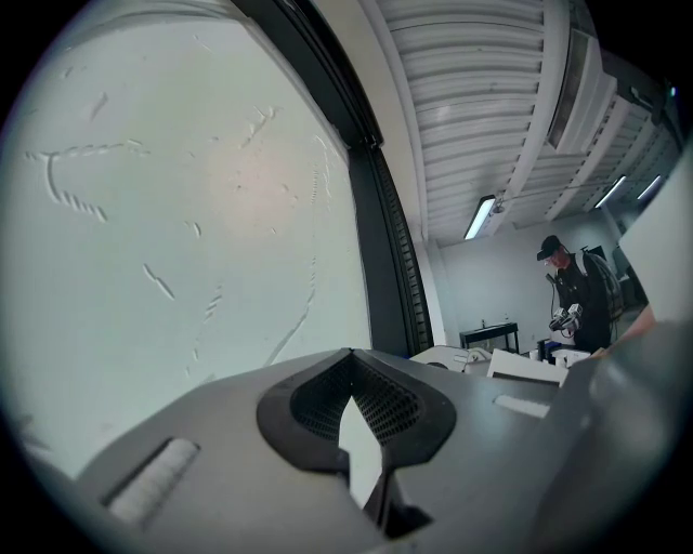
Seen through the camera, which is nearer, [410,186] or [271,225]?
[271,225]

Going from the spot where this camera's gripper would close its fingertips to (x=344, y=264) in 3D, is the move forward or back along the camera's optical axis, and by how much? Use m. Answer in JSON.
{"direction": "forward", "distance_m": 0.111}

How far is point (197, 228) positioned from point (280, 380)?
8.5cm

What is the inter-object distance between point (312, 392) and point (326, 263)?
0.13 metres

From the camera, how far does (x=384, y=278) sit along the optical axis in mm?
265

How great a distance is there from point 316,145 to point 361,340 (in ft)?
1.01

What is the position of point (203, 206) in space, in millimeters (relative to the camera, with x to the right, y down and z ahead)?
(-75, -34, 66)

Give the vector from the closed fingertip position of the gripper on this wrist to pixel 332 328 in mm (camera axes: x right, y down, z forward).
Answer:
(-22, 4, 48)

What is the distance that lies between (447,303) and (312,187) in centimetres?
306.5

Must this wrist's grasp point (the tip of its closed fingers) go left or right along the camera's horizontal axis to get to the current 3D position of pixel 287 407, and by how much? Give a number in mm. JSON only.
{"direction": "left", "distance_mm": 30}

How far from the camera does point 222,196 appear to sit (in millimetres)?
77

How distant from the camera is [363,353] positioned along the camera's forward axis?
0.10 m

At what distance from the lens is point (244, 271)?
3.35 inches

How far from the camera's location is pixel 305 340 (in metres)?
0.12

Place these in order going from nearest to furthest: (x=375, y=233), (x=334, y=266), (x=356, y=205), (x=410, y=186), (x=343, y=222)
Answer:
(x=334, y=266) → (x=343, y=222) → (x=375, y=233) → (x=356, y=205) → (x=410, y=186)

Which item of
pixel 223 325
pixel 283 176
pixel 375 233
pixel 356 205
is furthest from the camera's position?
pixel 356 205

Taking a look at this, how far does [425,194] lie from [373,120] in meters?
1.81

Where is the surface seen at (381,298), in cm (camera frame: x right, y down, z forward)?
(5.7, 4.3, 25.8)

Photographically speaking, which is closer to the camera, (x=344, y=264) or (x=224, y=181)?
(x=224, y=181)

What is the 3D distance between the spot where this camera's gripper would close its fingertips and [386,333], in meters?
0.15

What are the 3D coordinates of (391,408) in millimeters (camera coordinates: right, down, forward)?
(23, 70, 67)

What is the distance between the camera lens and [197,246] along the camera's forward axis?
0.06m

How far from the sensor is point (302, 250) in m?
0.14

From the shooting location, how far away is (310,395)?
0.07 m

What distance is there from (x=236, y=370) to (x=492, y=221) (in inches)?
136.51

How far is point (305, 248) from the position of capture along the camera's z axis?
147 mm
